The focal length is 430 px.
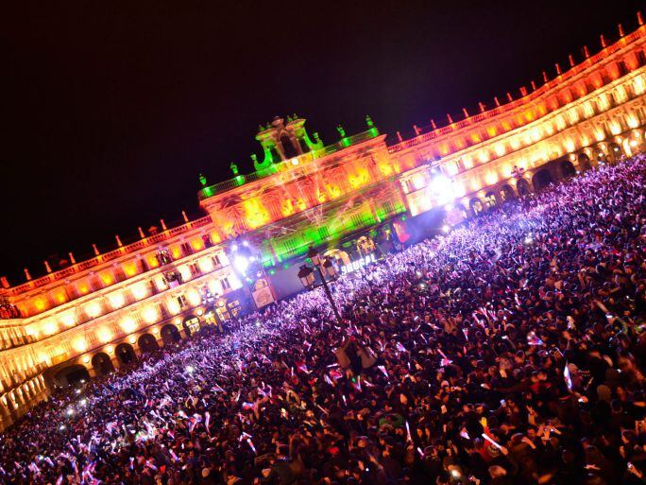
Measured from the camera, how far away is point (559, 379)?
6.35 m

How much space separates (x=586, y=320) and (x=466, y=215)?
4088 cm

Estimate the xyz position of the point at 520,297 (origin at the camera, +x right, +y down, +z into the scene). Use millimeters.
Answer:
(4907, 1353, 10626)

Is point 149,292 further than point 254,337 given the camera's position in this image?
Yes

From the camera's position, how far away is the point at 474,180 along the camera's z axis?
52.2 m

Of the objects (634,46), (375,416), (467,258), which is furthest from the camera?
(634,46)

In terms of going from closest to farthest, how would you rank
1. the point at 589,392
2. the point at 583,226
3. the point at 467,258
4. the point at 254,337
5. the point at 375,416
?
1. the point at 589,392
2. the point at 375,416
3. the point at 583,226
4. the point at 467,258
5. the point at 254,337

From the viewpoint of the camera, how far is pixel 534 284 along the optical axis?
1137 cm

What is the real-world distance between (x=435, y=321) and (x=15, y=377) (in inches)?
1516

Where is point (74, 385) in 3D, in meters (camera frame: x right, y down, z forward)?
(-21.83, 12.51, 38.61)

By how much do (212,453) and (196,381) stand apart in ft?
30.7

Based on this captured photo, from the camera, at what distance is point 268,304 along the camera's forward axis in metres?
36.7

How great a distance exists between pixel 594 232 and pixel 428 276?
21.3 feet

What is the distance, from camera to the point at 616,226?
1325 cm

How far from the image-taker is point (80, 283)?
45.4m

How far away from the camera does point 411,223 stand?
45006 mm

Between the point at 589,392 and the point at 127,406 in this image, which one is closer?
the point at 589,392

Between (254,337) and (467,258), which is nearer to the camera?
(467,258)

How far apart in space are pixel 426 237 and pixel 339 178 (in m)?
11.2

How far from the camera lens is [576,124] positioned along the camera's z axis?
159ft

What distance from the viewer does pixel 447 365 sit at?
8.28m

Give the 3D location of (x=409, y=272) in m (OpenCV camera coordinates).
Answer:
(4.19, 1.45, 20.87)

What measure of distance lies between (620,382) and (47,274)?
50222 millimetres
